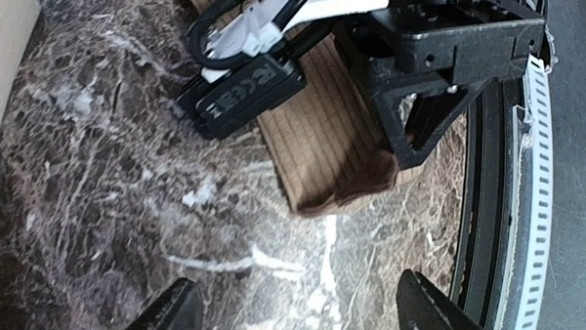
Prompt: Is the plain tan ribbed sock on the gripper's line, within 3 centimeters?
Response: Yes

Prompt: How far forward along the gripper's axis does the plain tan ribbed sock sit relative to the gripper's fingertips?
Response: Roughly 10.5 centimeters.

